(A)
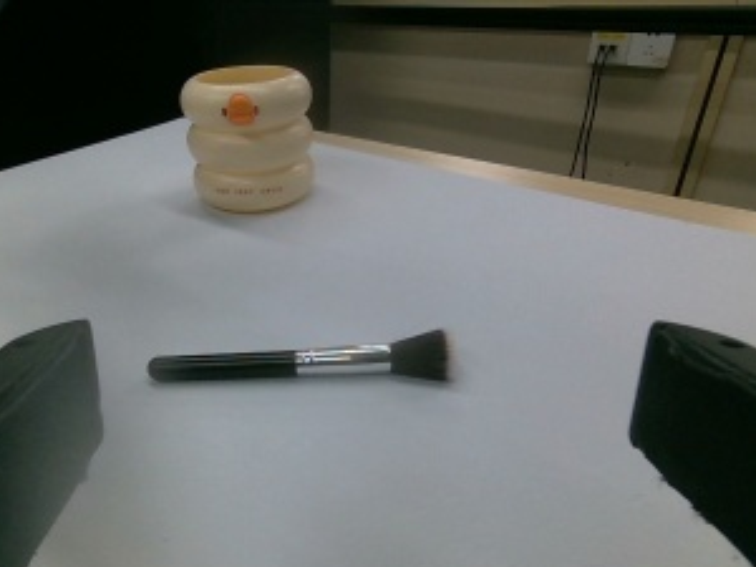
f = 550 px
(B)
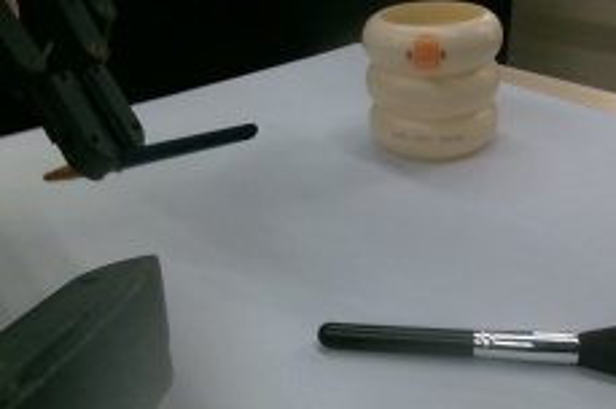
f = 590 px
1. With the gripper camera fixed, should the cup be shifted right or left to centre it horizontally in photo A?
Right
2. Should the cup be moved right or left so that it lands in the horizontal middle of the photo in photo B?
Left
